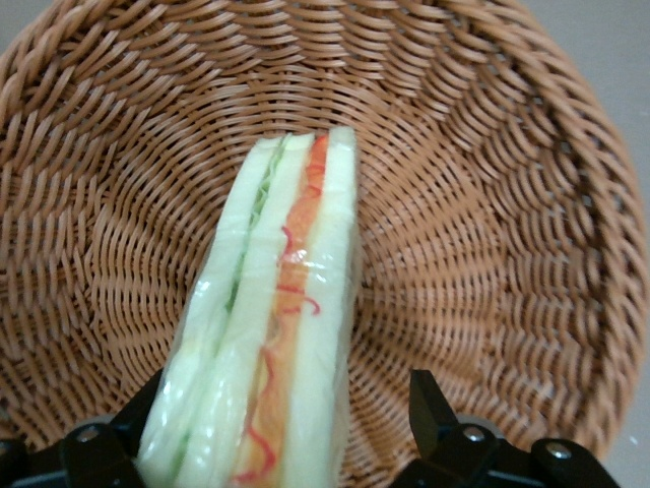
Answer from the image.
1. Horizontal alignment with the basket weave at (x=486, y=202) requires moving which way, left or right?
right
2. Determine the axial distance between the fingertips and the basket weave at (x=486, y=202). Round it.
about 0.04 meters
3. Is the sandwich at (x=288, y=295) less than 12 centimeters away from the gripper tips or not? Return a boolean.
true
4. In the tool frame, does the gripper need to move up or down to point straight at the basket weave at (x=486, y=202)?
up
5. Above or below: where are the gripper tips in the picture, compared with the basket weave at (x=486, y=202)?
below
